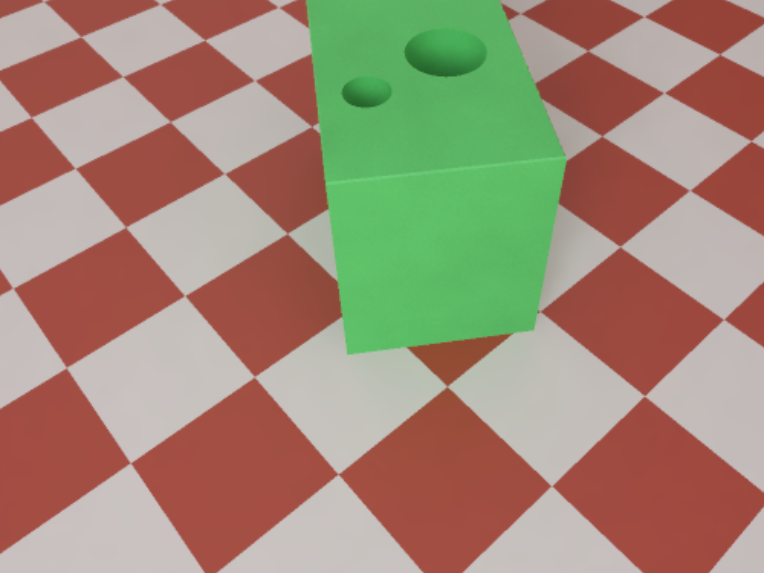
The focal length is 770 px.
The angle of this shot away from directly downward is 38°.
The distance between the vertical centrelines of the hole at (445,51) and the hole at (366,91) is 2.9 centimetres.
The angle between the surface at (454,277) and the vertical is 0°.
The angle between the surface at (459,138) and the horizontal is 0°.
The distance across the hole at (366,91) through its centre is 1.4 centimetres.
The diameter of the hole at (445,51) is 2.4 centimetres.
